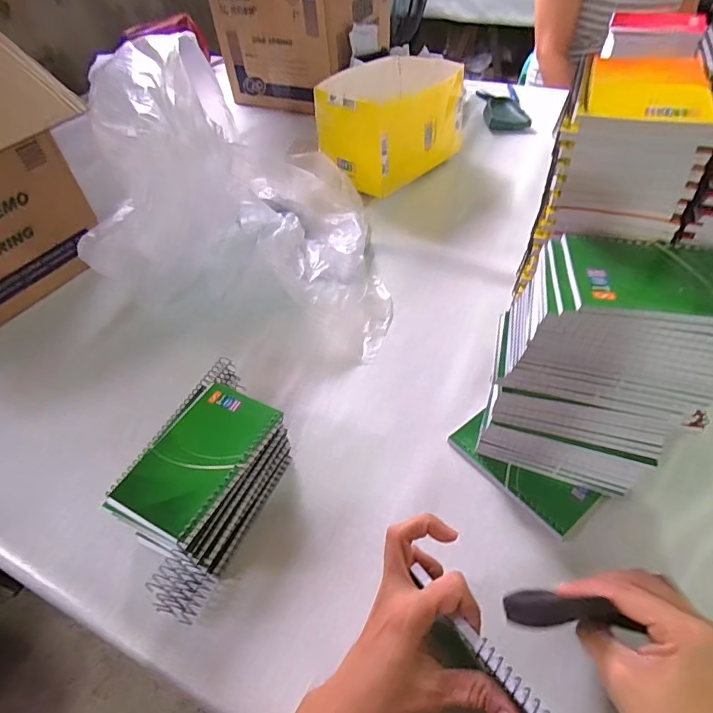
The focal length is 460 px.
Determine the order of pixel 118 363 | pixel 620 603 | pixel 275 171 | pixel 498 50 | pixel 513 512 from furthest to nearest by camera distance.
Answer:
pixel 498 50
pixel 275 171
pixel 118 363
pixel 513 512
pixel 620 603

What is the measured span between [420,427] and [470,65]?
2.310m

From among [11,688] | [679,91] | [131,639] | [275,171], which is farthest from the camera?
[11,688]

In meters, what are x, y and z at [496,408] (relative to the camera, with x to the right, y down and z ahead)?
(0.116, 0.043, 0.378)

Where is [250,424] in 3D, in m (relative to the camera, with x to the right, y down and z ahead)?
(-0.095, 0.061, 0.405)

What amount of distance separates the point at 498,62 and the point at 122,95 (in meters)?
2.179

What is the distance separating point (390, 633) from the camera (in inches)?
10.98

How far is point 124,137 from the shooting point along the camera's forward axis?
1.478 ft

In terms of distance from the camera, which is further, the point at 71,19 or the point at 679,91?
the point at 71,19

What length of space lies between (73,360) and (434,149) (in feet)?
2.058

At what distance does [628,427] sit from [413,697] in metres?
0.249

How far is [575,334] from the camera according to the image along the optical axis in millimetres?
300

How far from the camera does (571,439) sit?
0.376 m

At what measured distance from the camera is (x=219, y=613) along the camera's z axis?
367mm

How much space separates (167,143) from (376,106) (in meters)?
0.356

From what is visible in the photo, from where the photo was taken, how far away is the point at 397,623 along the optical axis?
10.97 inches

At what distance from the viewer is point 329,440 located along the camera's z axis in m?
0.465

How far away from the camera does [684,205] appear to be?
311 millimetres

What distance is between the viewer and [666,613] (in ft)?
0.868

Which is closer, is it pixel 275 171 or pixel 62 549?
pixel 62 549

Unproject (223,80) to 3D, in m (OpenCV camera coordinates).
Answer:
(-0.310, -0.644, 1.066)

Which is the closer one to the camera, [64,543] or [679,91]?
[679,91]

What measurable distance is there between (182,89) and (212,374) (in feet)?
0.968
